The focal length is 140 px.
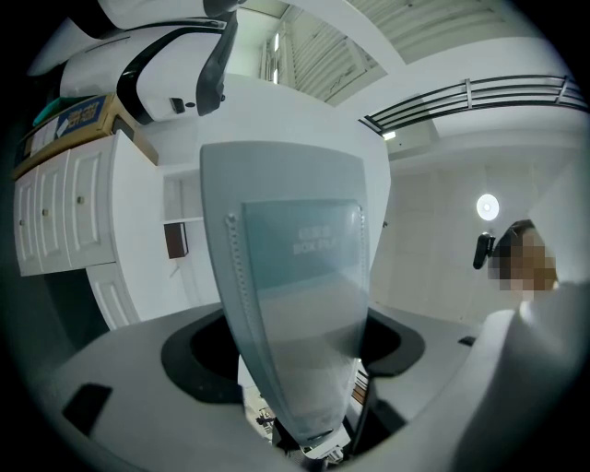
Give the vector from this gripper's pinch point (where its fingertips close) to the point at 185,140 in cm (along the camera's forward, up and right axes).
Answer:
(54.3, 65.4, -71.4)

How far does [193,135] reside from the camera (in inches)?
26.47

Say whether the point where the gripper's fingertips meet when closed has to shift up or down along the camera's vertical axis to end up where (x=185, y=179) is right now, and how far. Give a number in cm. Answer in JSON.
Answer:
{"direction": "up", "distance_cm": 38.3}

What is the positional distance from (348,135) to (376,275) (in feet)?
14.61

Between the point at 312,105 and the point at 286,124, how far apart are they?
0.49 meters

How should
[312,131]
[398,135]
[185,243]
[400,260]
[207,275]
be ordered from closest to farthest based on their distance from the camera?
[185,243], [207,275], [312,131], [398,135], [400,260]

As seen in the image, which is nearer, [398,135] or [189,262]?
[189,262]

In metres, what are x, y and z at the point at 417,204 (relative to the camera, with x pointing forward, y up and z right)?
(3.087, 0.822, 3.350)

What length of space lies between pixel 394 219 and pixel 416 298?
8.198 ft

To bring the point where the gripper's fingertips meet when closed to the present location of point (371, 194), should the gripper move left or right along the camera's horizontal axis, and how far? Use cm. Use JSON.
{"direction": "right", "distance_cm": 103.1}

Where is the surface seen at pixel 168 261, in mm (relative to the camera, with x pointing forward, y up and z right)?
(581, -147, -679)

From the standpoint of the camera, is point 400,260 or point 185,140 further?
point 400,260

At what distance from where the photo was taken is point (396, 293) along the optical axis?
3.72m

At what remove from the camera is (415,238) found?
10.616ft

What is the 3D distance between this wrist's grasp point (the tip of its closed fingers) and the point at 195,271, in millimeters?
981

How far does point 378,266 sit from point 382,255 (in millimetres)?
418

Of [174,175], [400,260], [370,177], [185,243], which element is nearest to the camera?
[174,175]

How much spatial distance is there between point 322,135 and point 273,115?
0.53m

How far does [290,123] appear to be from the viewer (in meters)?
1.05

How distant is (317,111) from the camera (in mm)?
1183

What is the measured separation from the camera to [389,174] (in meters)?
2.05

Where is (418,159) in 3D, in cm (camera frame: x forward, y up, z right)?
(239.0, 172.7, 284.7)

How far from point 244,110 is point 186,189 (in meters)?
0.75

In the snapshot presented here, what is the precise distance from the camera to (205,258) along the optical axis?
0.83 meters

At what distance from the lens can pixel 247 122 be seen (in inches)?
33.83

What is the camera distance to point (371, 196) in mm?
1770

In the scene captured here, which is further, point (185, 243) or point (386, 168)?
point (386, 168)
